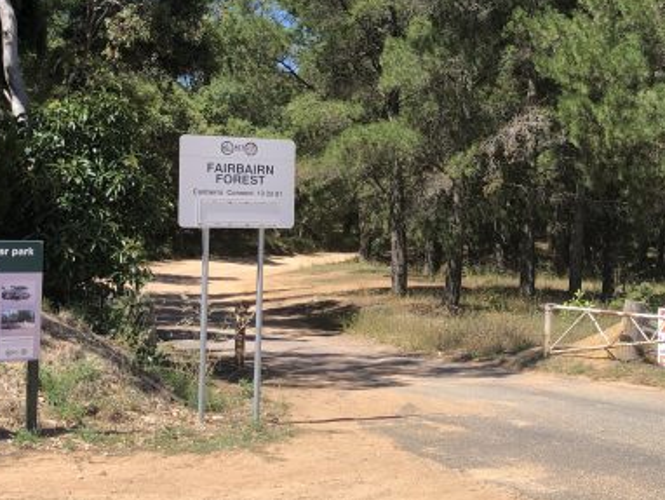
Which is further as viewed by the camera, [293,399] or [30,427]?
[293,399]

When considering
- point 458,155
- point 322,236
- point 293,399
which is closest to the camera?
point 293,399

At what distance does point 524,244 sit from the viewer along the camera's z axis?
33929 millimetres

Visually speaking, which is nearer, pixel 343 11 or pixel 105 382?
pixel 105 382

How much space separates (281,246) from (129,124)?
161 ft

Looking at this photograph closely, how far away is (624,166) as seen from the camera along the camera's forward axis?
22319mm

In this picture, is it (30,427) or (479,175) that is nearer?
(30,427)

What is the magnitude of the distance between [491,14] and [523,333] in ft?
31.9

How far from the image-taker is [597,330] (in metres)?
18.5

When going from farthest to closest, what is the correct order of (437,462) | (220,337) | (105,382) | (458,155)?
(458,155) > (220,337) > (105,382) > (437,462)

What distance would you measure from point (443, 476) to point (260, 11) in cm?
2856

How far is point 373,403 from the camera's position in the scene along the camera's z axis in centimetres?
1332

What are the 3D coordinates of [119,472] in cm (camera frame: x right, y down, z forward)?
(-177, 186, 860)

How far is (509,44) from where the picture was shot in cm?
2634

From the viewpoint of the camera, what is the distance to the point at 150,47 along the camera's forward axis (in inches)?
1057

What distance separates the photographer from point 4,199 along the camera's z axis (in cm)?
1434

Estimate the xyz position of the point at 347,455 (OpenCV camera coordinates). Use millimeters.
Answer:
(152, 1909, 9331)

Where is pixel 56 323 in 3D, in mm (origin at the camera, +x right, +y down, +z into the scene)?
(-3335, 878, 12500)

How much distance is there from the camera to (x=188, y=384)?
44.2 feet

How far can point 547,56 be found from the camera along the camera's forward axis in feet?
76.2

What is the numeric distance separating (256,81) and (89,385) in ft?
79.0

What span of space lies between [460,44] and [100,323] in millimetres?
14818

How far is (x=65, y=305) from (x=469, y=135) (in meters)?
14.3
